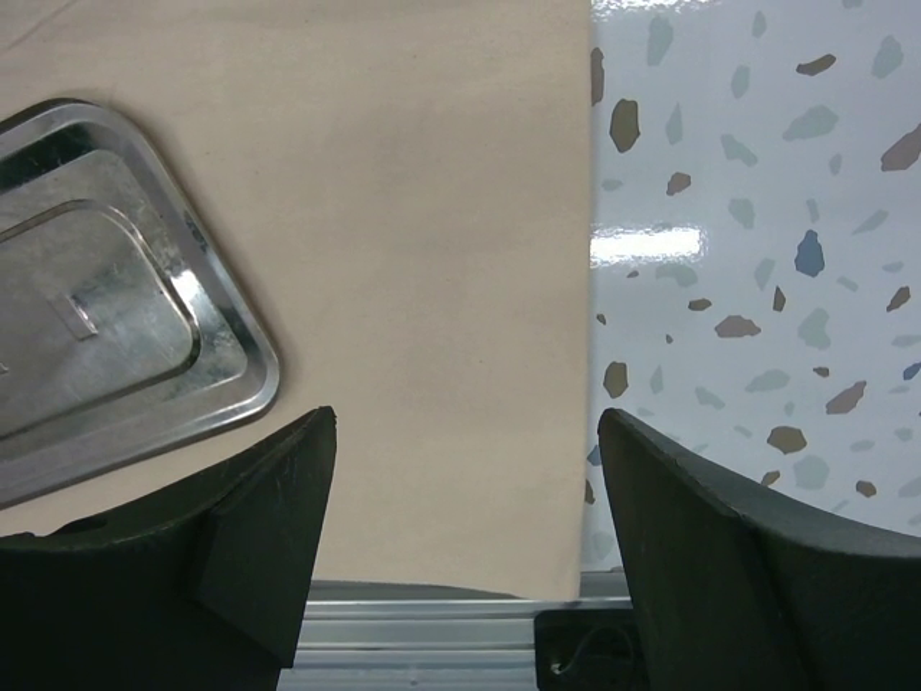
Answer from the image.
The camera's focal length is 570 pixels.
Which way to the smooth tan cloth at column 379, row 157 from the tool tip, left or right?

Left

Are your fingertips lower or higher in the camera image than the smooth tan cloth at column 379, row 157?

Lower

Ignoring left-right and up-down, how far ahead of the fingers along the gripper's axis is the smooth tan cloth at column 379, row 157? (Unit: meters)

0.137 m

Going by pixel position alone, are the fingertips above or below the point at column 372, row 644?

Above

